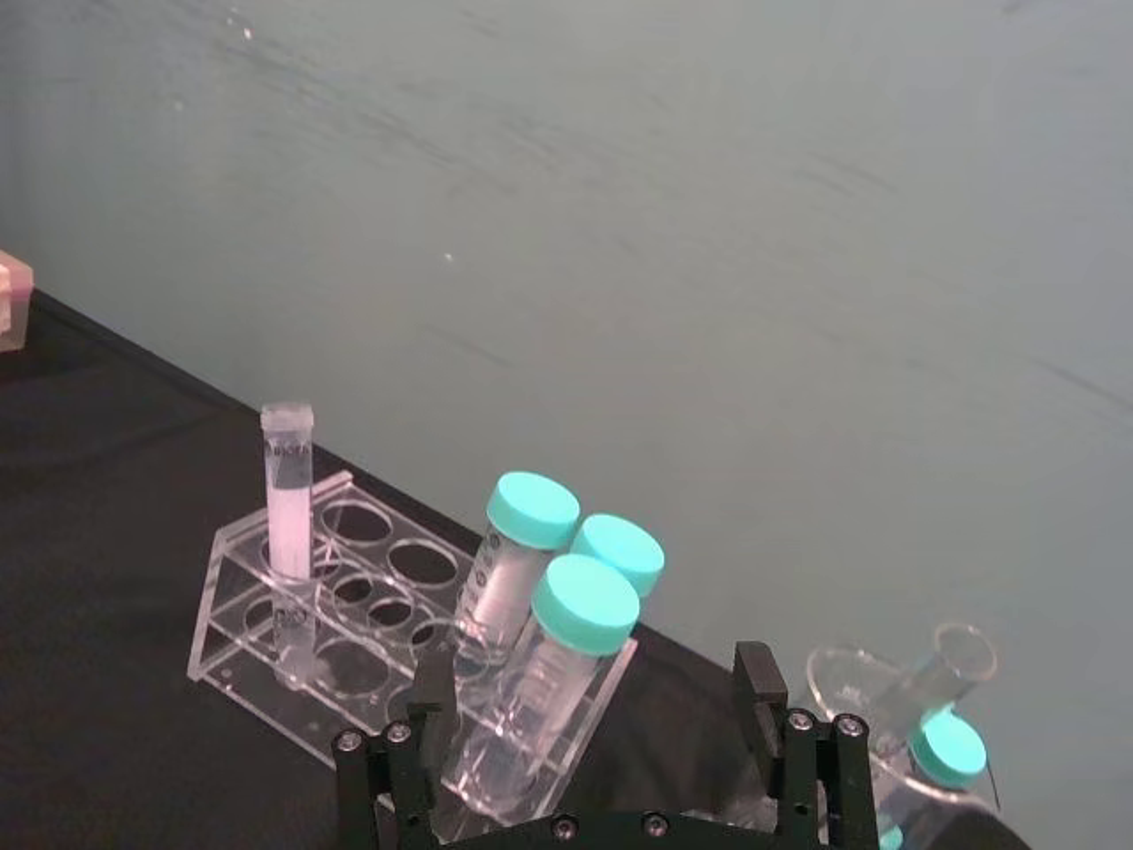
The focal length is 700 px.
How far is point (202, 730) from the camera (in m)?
0.27
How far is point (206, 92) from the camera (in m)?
0.81
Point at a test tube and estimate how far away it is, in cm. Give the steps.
Pixel: (285, 517)
Endpoints: (286, 402), (292, 687)
Apparent span = sqrt((292 - 286)^2 + (687 - 402)^2) = 285 px
Actual span ≈ 10.7 cm
Depth = focal length * actual span / apparent span = 700 * 10.7 / 285 = 26.3 cm
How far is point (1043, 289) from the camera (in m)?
0.60
